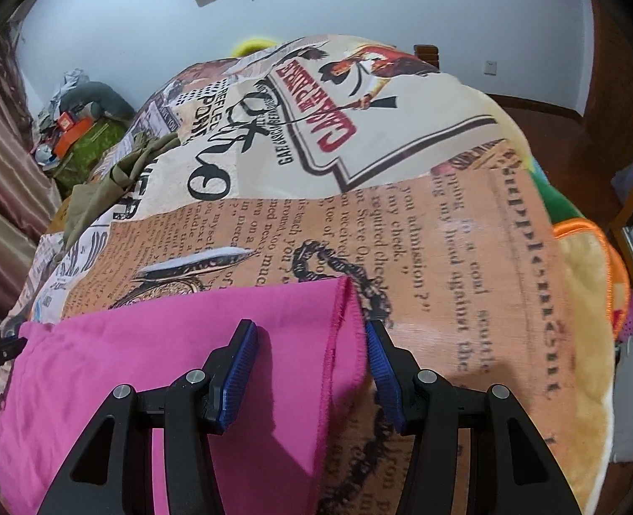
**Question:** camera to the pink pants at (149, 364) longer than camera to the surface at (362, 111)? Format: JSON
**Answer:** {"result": false}

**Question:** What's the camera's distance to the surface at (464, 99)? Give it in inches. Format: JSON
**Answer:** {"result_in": 6.7}

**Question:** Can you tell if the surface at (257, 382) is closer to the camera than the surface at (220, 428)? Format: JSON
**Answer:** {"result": false}

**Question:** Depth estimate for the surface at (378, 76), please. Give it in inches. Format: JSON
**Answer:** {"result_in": 8.8}

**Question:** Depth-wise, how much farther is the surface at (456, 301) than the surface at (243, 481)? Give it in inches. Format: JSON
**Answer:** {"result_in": 1.7}

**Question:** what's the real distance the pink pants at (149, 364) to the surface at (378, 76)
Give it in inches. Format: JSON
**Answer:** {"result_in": 12.6}

